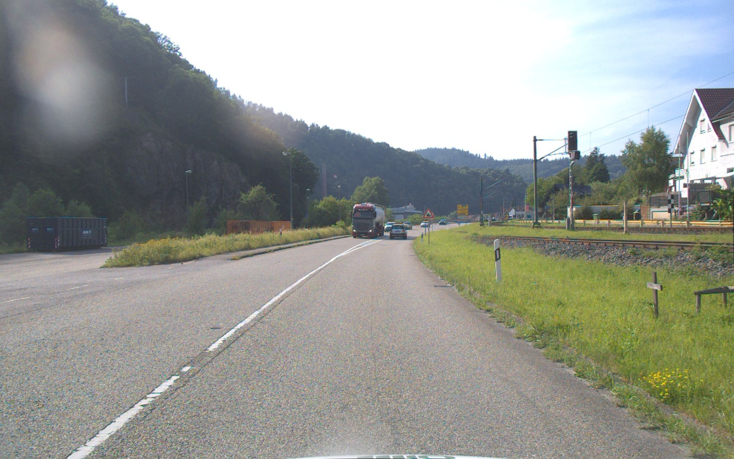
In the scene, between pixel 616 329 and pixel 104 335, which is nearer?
pixel 616 329

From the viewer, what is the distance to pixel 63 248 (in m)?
49.4

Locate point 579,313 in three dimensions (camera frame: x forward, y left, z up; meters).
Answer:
(9.31, -3.12, -1.26)

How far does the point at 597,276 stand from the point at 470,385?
1008 centimetres

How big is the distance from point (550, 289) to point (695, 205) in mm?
42880

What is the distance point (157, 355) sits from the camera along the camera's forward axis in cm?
725

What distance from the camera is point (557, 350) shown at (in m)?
7.51

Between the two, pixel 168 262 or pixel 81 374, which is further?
pixel 168 262

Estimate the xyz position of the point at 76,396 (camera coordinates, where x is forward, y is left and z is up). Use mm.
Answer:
(5516, 2653, -1457)

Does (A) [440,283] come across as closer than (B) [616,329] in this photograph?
No

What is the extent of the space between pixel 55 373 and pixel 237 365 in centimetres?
186

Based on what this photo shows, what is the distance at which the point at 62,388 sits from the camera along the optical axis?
5.79 m

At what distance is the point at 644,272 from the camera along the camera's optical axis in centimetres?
1403

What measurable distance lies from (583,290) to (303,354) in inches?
274

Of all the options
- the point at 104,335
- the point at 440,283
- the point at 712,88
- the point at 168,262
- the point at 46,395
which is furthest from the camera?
the point at 712,88

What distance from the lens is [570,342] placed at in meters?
7.75

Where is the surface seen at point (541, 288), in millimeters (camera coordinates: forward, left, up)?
(12014, -3276, -1174)

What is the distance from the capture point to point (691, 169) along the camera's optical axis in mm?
61034

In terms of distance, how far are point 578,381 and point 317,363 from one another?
2.81 m

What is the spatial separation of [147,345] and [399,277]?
1178 centimetres

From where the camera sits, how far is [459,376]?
21.3 ft

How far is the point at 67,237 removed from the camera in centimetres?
4896

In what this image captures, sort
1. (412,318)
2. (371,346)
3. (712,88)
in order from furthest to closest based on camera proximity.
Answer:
(712,88)
(412,318)
(371,346)
